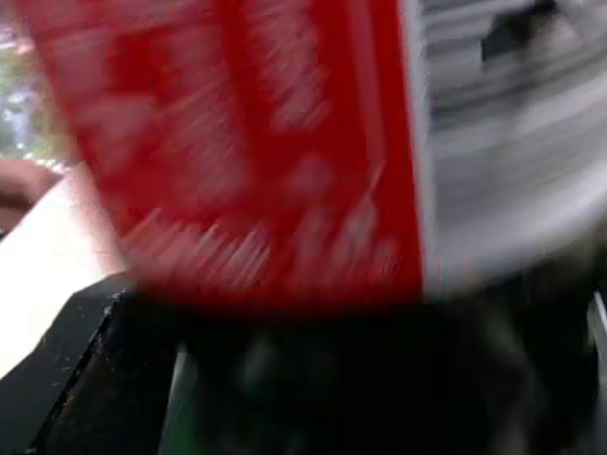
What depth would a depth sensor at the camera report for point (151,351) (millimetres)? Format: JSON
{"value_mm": 81}

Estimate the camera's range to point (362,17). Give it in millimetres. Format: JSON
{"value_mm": 52}

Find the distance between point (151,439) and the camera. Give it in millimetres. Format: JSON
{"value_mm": 79}

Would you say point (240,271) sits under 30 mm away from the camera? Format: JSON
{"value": false}

